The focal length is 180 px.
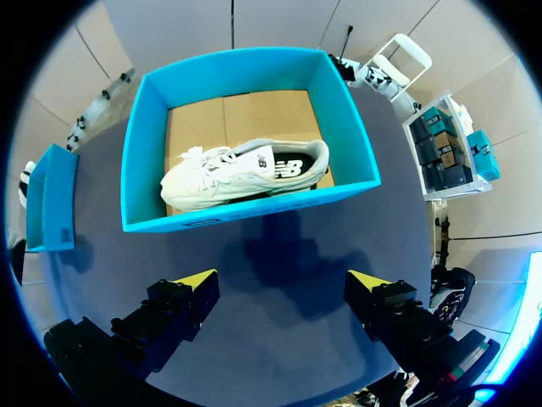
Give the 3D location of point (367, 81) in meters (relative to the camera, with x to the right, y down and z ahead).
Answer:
(0.938, -1.410, 1.455)

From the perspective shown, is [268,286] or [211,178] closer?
[211,178]

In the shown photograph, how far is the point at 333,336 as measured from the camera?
331mm

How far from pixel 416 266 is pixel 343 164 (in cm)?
37.5

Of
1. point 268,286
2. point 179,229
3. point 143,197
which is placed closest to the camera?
point 143,197

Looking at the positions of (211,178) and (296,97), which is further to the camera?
(296,97)

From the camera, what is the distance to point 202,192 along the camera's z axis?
0.824ft

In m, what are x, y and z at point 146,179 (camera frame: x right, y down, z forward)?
(-0.239, -0.051, 0.242)

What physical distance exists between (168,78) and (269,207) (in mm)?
332

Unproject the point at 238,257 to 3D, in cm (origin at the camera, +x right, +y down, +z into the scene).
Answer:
(-8.4, 9.3, 32.3)

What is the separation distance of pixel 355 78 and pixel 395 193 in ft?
5.232

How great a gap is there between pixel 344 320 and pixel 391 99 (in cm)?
184.6

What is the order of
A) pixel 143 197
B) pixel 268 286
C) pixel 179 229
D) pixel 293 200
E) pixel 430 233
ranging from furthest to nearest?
pixel 430 233 > pixel 268 286 > pixel 179 229 > pixel 143 197 > pixel 293 200

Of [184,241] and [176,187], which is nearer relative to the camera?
[176,187]

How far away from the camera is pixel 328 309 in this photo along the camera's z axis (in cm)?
33.7

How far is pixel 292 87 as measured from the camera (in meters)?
0.371

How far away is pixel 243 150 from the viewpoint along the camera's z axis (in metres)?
0.247

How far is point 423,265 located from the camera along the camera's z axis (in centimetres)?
39.4

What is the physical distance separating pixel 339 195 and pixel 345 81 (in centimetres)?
176.1

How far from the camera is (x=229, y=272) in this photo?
316 mm

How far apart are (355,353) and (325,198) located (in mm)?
429

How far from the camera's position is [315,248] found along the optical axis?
34.8 centimetres

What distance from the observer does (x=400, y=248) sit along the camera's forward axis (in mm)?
384
